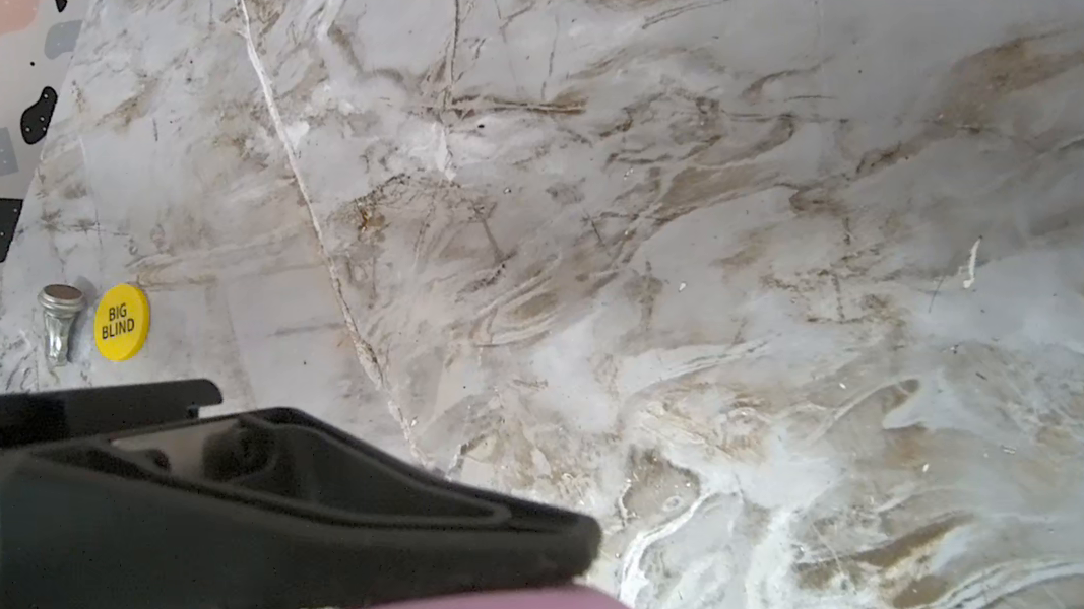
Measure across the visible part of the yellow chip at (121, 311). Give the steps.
Physical size ≈ 5.0 cm
Edge pixels: (121, 284), (121, 360)
Size in the image = 360 - 284 = 76 px
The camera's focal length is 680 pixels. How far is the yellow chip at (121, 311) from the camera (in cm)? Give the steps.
Distance from the camera = focal length * physical size / size in the image = 680 * 5.0 / 76 = 44.7 cm
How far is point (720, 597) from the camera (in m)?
0.293
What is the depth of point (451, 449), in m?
0.357
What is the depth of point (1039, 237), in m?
0.260
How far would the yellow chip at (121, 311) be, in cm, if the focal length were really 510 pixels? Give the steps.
Distance from the camera = focal length * physical size / size in the image = 510 * 5.0 / 76 = 33.6 cm
